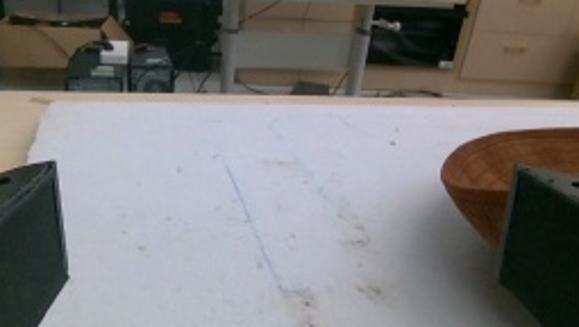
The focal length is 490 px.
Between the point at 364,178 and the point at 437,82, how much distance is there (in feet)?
9.506

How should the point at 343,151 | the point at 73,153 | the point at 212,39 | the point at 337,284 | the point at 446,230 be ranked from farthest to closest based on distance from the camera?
the point at 212,39
the point at 343,151
the point at 73,153
the point at 446,230
the point at 337,284

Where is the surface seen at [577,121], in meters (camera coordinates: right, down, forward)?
(0.291, -0.043, 0.536)

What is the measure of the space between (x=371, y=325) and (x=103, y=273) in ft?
0.401

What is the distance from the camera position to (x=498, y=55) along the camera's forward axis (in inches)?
120.67

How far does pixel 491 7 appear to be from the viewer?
2.926 meters

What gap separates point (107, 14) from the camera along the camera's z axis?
2.862 m

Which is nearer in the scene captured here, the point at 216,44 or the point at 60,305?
the point at 60,305

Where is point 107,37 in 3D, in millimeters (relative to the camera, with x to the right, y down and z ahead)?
(-909, -631, 2374)

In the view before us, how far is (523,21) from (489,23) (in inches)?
7.88

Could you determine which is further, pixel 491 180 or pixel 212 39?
pixel 212 39

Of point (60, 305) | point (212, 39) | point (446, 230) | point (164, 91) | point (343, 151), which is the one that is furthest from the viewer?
point (212, 39)

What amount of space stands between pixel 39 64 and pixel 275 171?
2.324 meters

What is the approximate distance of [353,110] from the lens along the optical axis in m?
0.479

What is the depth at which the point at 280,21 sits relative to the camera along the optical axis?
2.692m

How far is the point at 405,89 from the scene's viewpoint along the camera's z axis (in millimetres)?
3065

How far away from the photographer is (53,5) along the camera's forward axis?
110.89 inches

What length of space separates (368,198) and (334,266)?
0.082 m

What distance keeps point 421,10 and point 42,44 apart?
2.065 meters

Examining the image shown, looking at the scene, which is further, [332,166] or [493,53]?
[493,53]

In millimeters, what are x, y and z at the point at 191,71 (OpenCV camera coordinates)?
(-569, -534, 2814)

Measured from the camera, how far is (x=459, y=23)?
298.2 cm

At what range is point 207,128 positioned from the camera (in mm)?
393
